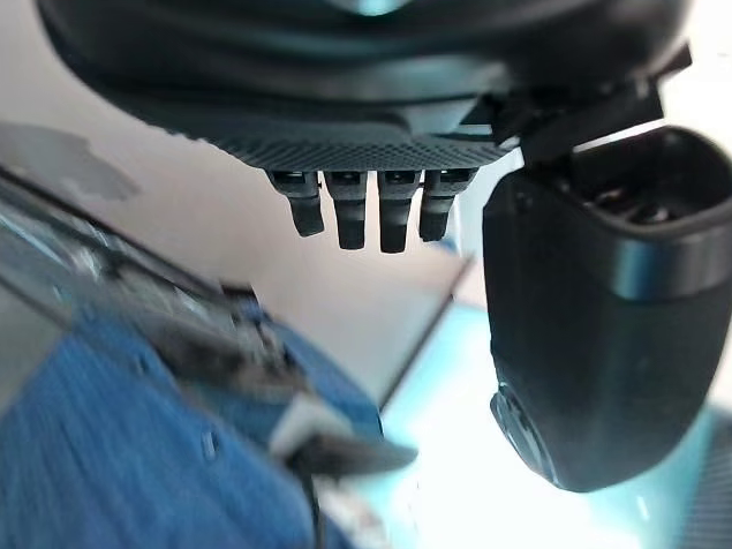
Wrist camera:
Prompt: how far the surface at 165,104 from the surface at 601,181
(Unit: cm) Tell me briefly.
Response: The distance separating the surface at 165,104 and the surface at 601,181 is roughly 6.7cm.

Prompt: How far back from the lens is the surface at 601,181 (cm)? Tell me briefly.
Response: The camera sees the surface at 601,181 at a depth of 5.1cm.

Prompt: Please tell me the depth of the surface at 581,156 as seen from the camera. (Unit: cm) Tell me briefly.
Response: The distance from the camera to the surface at 581,156 is 5.2cm.

